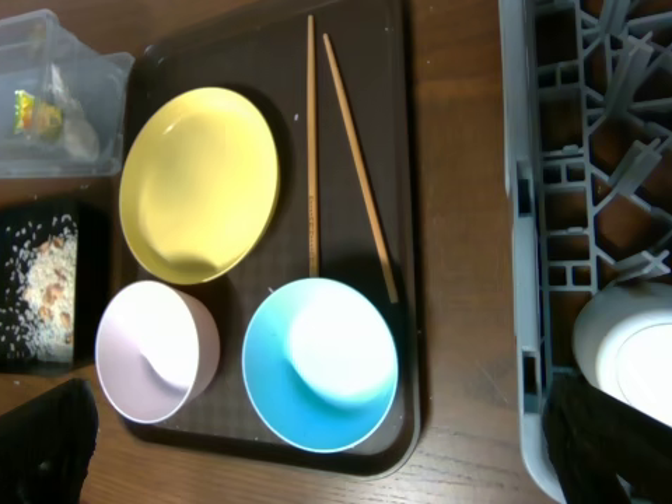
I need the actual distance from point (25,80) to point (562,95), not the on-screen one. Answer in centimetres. It comes to 60.3 centimeters.
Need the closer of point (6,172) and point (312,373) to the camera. That would be point (312,373).
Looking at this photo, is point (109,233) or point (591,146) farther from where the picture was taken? My answer is point (109,233).
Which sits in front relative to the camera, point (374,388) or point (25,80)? The nearer one is point (374,388).
